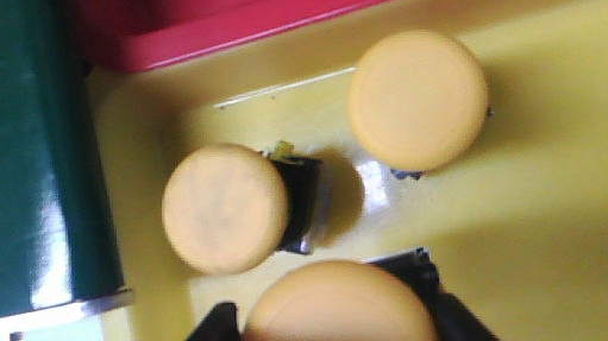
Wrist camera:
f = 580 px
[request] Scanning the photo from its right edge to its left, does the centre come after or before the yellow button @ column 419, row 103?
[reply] After
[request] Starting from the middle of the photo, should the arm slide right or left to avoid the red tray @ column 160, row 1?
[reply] Right
